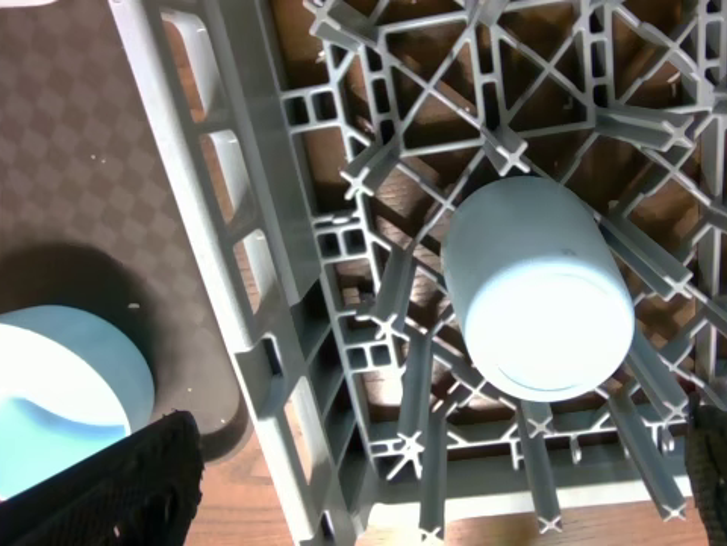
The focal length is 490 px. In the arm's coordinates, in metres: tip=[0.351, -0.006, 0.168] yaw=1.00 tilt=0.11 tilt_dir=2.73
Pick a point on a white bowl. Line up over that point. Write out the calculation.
White bowl: pixel (44, 385)
Where the gripper would land: (440, 252)
Offset right in the image ≈ -0.246 m
Offset up in the image ≈ -0.101 m
Image right, in the arm's axes = (cos(yaw), sin(yaw)) = (cos(1.00), sin(1.00)) = (0.540, 0.841)
Image up, in the arm's axes = (-sin(yaw), cos(yaw)) = (-0.841, 0.540)
Move = offset right × image right + offset up × image up = -0.246 × (0.540, 0.841) + (-0.101) × (-0.841, 0.540) = (-0.048, -0.261) m
New position = tip + move = (0.351, -0.006) + (-0.048, -0.261) = (0.303, -0.267) m
Distance to move = √((-0.048)² + (-0.261)²) = 0.265 m
Lined up to begin with (within 0.02 m)? 0.265 ≥ 0.02, so no
